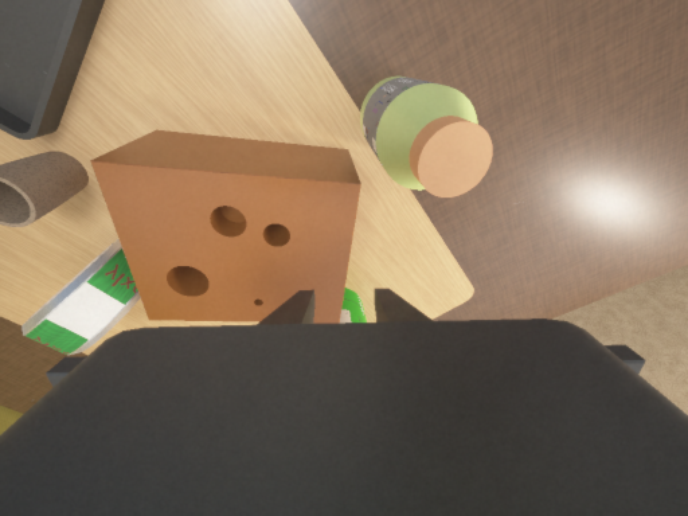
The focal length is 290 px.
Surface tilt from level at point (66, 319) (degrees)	21
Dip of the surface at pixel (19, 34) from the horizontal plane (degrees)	0
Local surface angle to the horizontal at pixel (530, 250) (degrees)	0
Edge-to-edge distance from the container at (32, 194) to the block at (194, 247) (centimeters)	5
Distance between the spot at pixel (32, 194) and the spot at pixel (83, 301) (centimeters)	7
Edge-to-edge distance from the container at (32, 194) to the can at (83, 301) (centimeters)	4
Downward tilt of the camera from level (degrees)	55
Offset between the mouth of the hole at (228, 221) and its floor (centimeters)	2
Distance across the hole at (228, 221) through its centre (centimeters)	2
